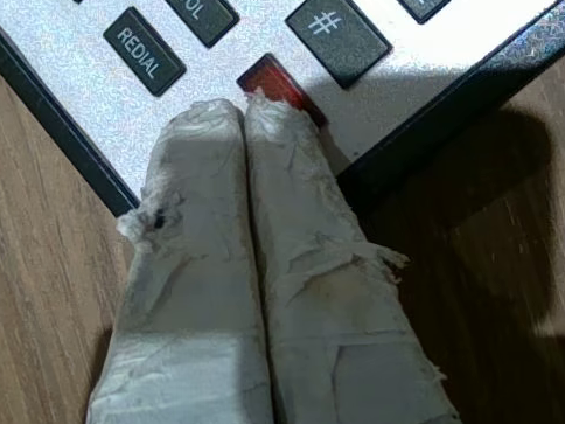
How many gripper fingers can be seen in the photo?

Two fingers

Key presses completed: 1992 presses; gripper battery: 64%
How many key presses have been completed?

1992 presses have been completed.

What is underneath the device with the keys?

A brown surface with a wood-grain look is underneath the device.

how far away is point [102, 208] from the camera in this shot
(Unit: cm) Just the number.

14.3

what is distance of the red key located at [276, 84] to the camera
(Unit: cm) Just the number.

12.6

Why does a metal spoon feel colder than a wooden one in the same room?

Metal conducts heat away from your hand faster than wood does.

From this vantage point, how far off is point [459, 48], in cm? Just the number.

12.2

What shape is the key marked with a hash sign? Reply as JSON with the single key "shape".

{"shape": "rectangle"}

